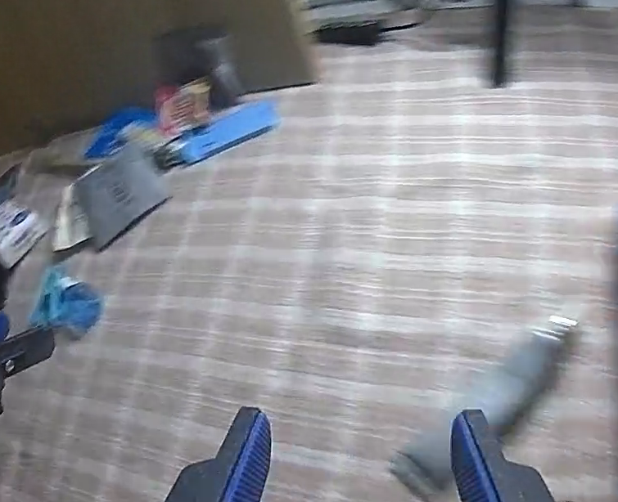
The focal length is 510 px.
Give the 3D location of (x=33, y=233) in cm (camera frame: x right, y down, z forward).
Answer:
(-25.2, -2.0, 41.3)

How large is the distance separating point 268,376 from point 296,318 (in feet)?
0.123

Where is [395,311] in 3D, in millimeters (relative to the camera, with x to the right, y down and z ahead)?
(47, 33, 270)

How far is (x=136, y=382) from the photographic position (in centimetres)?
30.2

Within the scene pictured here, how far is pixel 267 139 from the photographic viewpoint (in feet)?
1.259

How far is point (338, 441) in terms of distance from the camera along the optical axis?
24.2cm

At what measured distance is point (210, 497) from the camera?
0.080 metres

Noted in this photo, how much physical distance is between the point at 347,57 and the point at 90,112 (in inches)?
10.58

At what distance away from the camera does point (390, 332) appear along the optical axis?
0.265 m

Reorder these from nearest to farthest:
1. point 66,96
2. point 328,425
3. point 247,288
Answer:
1. point 328,425
2. point 247,288
3. point 66,96

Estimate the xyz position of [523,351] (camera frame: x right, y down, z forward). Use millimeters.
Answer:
(103, 48, 225)

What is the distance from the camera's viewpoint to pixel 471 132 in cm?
32.4

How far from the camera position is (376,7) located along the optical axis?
0.446 m

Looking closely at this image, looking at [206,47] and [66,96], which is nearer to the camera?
[206,47]

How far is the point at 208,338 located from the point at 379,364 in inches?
4.25

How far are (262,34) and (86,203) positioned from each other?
7.74 inches

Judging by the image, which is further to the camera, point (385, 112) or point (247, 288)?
point (385, 112)

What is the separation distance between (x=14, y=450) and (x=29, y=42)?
0.382 m

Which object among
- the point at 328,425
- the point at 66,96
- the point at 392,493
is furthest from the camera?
the point at 66,96

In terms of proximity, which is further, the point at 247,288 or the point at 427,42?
the point at 427,42

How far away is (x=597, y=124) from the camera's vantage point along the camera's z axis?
0.295 m

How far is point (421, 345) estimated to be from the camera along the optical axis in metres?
0.255

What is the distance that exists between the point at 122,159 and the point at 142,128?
0.047 metres
